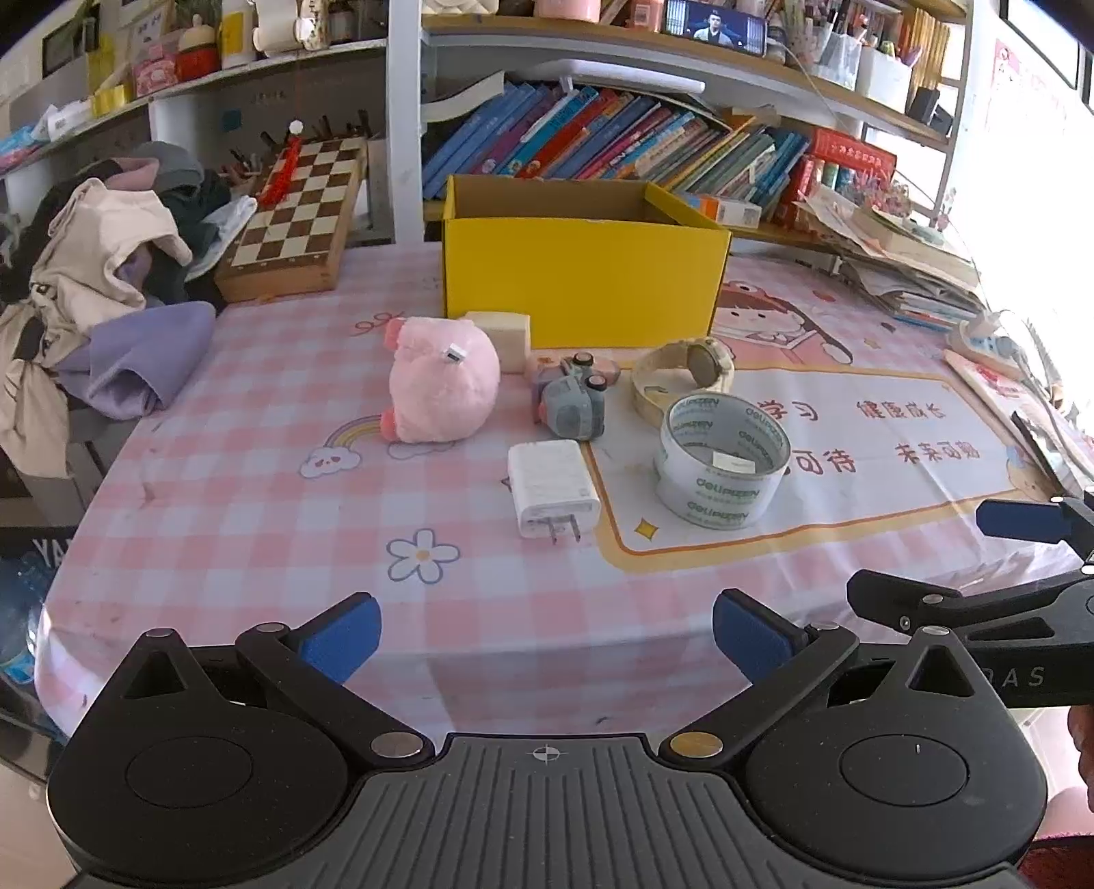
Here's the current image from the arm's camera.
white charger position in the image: (552, 487)
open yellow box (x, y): (582, 288)
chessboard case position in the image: (298, 219)
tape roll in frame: yep
